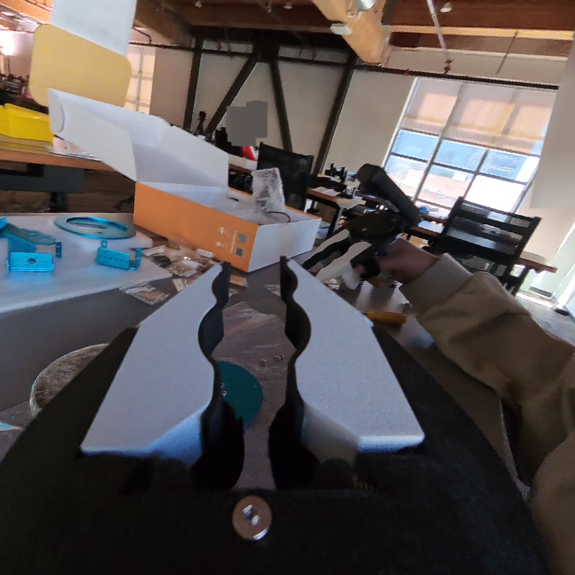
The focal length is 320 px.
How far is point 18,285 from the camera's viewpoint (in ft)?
1.068

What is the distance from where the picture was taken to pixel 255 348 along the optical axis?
35.8cm

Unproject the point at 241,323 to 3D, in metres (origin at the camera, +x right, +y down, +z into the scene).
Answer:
(-0.060, 0.047, 0.398)

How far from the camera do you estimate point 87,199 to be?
3.340 metres

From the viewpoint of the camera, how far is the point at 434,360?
0.467 m

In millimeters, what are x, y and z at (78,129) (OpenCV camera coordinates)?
(-449, -335, 656)

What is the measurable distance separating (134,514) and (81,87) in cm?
147.0

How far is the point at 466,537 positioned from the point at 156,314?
3.43 inches

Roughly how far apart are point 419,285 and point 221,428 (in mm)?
384

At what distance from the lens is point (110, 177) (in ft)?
14.827

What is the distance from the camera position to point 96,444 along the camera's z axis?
6.0 cm

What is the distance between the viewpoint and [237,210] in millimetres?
732

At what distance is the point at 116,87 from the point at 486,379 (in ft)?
4.851

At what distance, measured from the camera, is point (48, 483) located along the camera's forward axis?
5.3 centimetres

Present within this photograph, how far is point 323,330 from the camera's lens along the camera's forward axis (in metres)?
0.094

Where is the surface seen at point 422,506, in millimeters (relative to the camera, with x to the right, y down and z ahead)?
(22, 37, 56)
